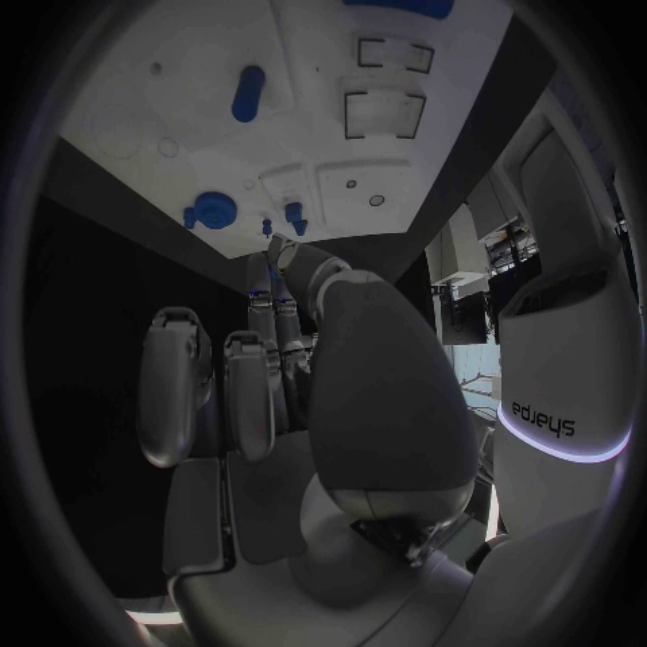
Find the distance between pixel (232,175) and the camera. ~173 mm
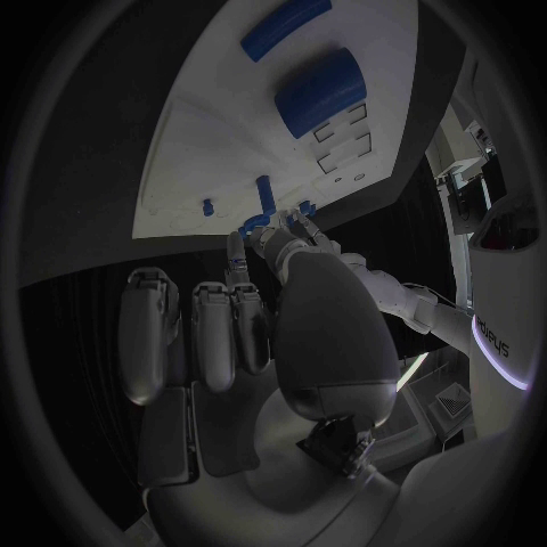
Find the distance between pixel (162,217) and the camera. ~187 mm
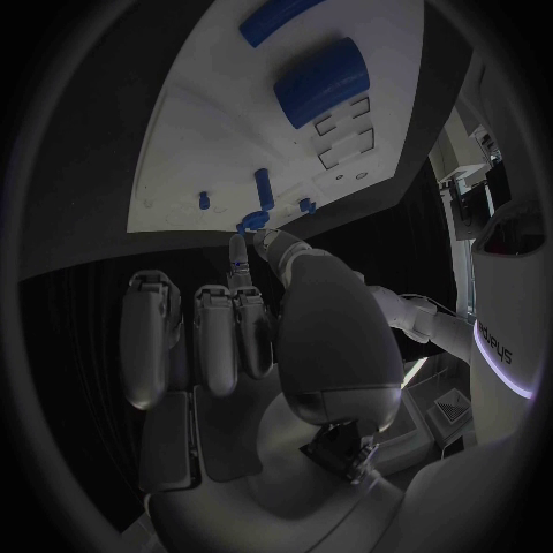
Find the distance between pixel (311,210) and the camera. ~324 mm
